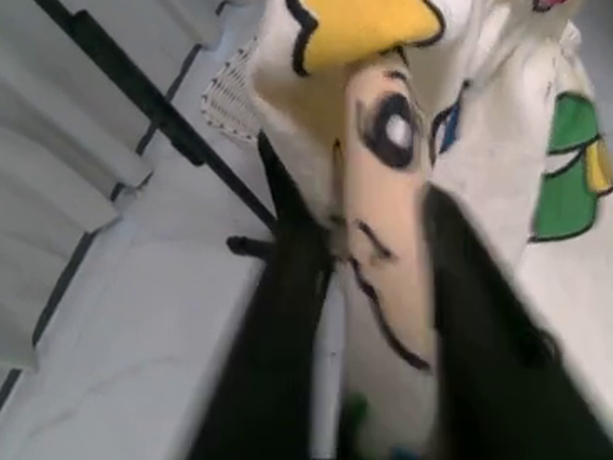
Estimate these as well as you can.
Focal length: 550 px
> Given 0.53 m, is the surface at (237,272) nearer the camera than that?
No.
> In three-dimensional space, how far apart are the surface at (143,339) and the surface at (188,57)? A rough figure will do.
About 0.9 m.
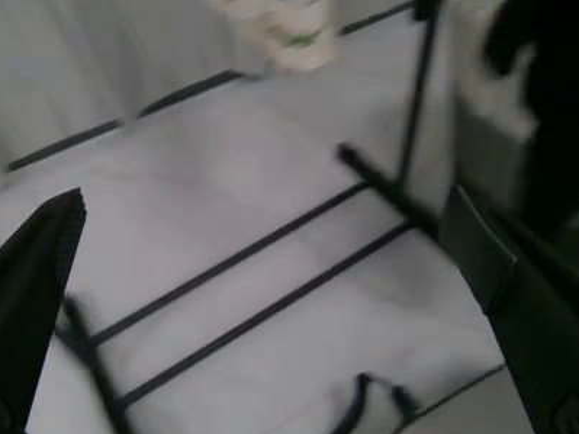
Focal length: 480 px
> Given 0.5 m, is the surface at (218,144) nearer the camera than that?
No.
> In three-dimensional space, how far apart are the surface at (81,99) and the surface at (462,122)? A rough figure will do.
About 0.9 m.
